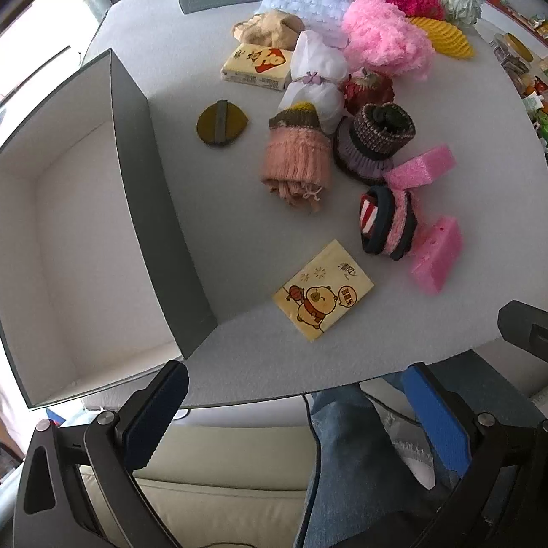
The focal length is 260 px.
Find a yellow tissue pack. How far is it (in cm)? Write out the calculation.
Location: (323, 292)
Edge pixels: (291, 320), (355, 262)
Size in pixels = sqrt((355 - 291)^2 + (320 - 262)^2) = 86 px
Real size: about 7.3 cm
Distance = focal length * real size / size in pixels = 260 * 7.3 / 86 = 22.1 cm
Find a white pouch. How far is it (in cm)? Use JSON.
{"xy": [313, 80], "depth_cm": 16.9}
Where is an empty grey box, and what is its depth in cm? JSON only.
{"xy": [81, 235], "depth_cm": 20.9}
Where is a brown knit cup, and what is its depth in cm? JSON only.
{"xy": [376, 135], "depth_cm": 16.5}
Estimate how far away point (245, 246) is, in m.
0.23
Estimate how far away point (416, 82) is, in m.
0.23
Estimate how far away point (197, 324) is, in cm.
18.2
